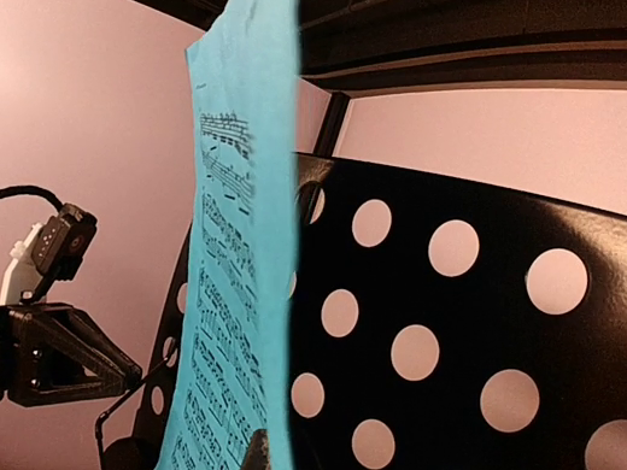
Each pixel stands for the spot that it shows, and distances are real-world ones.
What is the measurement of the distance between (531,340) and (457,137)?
503mm

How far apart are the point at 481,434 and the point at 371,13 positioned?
3685 mm

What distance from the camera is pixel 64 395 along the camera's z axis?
225 mm

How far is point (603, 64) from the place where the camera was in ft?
6.195

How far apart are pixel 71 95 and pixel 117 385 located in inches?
20.93

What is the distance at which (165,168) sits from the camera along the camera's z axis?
68.3 cm

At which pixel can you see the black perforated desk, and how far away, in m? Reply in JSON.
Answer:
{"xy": [482, 307], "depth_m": 0.140}

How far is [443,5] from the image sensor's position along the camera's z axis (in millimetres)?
2758

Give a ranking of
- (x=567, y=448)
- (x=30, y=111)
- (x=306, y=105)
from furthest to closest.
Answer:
(x=306, y=105), (x=30, y=111), (x=567, y=448)

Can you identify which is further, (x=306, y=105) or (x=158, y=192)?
(x=306, y=105)

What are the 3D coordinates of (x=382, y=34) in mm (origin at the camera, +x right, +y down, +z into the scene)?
(616, -1703, 3219)

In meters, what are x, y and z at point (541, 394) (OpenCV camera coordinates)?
(0.077, 0.052, 0.116)

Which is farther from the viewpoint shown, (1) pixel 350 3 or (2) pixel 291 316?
(1) pixel 350 3

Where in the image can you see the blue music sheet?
(247, 247)

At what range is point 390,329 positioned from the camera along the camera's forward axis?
6.52 inches

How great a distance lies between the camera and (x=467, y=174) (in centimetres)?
54.8

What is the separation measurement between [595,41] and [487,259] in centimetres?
249.3

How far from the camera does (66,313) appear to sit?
0.264 meters

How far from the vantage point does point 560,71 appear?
2152mm
